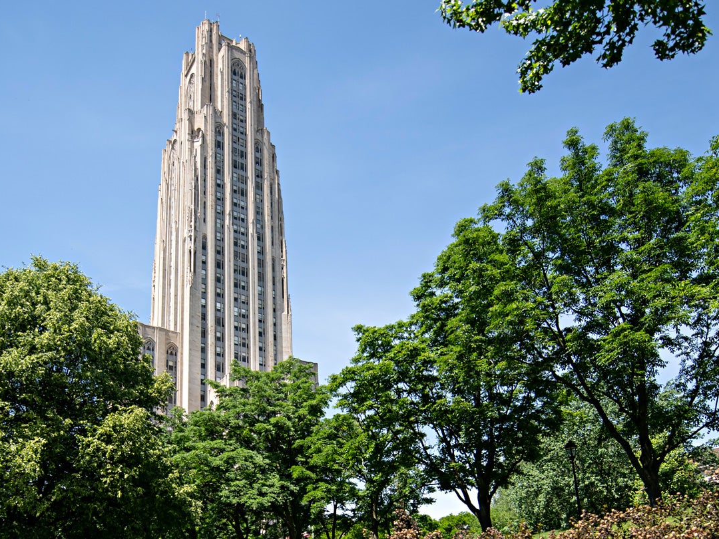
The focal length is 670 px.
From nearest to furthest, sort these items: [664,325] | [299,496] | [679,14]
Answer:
[679,14]
[664,325]
[299,496]

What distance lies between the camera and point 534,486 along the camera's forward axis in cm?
4126

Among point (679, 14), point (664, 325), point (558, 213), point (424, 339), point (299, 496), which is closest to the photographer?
point (679, 14)

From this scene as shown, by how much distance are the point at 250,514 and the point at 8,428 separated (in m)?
18.1

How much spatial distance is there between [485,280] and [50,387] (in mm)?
14120

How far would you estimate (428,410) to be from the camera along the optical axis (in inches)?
945

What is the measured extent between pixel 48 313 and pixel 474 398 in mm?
14366

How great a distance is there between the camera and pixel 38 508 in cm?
1862

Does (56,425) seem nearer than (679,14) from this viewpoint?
No

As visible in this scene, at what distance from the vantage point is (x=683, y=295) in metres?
16.7

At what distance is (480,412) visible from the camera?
22405mm

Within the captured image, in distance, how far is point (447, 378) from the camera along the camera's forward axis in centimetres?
2356

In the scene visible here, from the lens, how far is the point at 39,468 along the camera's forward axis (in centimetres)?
1859

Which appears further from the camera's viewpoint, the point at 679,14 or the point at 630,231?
the point at 630,231

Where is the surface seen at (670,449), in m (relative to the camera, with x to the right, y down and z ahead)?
(8.84, 5.12, 18.45)

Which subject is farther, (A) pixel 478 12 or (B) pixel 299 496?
(B) pixel 299 496

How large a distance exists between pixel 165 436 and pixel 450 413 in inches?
671

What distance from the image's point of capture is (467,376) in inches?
863

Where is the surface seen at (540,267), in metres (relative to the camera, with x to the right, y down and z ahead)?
(5.83, -0.08, 21.14)

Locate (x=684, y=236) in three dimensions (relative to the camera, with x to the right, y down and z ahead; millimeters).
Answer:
(9317, -945, 18592)

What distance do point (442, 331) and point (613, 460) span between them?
20.9 meters

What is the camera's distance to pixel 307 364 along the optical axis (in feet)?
129

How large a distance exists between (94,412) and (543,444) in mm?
26667
